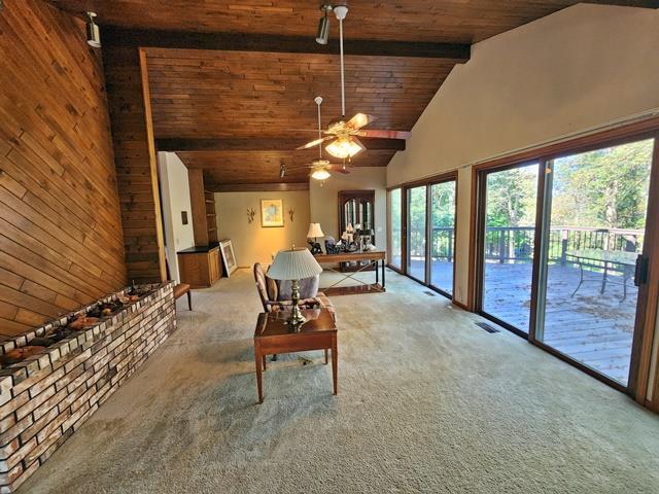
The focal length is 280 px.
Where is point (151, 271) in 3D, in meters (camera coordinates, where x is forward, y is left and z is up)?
(3.62, 2.26, -0.31)

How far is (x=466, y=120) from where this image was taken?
3.94 metres

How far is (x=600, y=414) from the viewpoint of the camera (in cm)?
205

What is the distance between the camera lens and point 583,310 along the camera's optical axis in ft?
9.14

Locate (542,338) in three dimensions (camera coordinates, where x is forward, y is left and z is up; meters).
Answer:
(3.06, -2.29, -0.98)

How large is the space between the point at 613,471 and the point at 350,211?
6.27 meters

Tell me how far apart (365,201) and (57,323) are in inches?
245

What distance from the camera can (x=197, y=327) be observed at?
388cm

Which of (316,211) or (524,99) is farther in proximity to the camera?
(316,211)

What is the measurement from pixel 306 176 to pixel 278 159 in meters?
1.29

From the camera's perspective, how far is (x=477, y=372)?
2.62m

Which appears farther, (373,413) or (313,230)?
(313,230)

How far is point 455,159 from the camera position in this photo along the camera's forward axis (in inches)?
167

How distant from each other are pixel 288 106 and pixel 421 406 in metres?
4.79

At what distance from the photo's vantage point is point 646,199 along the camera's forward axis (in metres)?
2.14

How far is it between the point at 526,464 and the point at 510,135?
3.08m

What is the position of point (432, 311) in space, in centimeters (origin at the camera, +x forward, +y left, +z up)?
(420, -153, -95)

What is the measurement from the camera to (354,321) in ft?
12.8

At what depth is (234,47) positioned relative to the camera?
3510 millimetres

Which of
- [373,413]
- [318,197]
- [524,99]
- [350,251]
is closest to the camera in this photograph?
[373,413]

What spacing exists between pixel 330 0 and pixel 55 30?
8.45 feet

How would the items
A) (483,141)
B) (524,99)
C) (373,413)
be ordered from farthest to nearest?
(483,141) → (524,99) → (373,413)

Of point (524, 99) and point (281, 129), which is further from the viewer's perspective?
point (281, 129)
